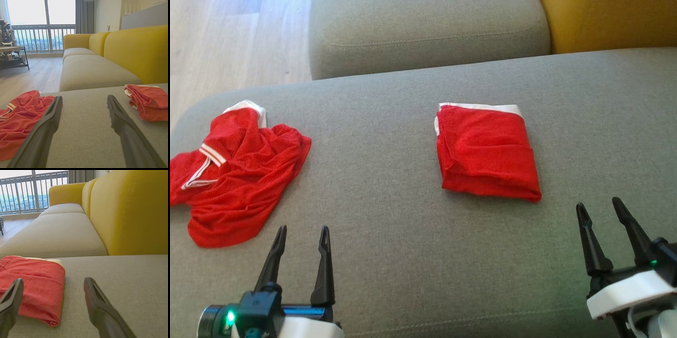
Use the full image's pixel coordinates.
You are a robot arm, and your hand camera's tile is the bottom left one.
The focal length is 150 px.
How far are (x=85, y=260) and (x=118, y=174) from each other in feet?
1.557

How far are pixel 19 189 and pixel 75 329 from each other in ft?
14.199

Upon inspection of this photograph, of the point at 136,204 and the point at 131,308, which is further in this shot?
the point at 136,204

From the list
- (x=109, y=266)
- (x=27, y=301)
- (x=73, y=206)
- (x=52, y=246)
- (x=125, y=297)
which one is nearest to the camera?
(x=27, y=301)

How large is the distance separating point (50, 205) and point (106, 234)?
244.7cm

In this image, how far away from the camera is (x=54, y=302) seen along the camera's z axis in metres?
0.249

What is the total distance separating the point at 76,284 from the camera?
35.0 cm

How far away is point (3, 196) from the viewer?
3.852 meters

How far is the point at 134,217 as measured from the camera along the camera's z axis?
63.7 centimetres

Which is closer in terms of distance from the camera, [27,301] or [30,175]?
[27,301]

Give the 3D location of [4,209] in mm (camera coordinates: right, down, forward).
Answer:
(-2171, -1240, 3973)

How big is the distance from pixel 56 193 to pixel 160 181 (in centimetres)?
258.1

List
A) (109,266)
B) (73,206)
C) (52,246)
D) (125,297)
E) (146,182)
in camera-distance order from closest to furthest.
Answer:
(125,297)
(109,266)
(146,182)
(52,246)
(73,206)

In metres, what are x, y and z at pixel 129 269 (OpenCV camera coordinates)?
(0.118, 0.041, 0.433)

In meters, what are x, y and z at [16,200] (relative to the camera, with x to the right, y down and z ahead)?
(-1.775, -1.431, 3.905)

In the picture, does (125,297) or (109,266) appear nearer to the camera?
(125,297)

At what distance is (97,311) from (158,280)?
344 millimetres

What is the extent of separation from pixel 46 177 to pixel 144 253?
3.785m

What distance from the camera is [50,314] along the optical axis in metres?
0.236

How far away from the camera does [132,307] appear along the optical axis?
0.292 m

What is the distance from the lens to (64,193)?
2.872 m

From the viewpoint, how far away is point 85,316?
0.865ft

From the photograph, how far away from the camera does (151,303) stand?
30.6 cm
